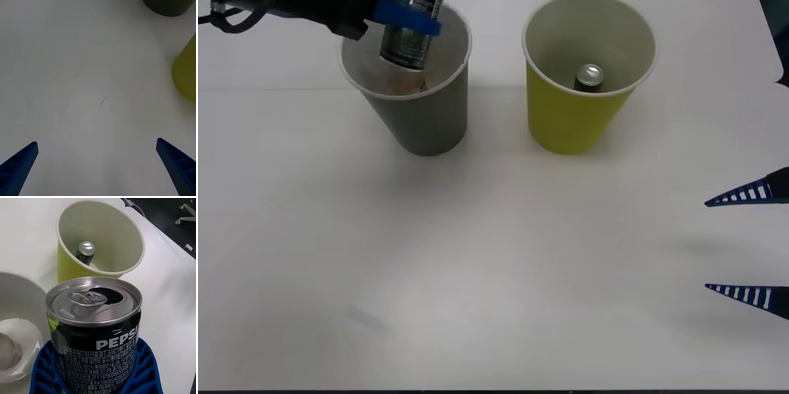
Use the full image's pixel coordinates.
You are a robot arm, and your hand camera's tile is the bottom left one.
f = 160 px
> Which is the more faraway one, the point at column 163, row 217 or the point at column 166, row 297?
the point at column 163, row 217
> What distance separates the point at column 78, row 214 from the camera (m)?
~0.388m
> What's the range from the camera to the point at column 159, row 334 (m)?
~0.560m
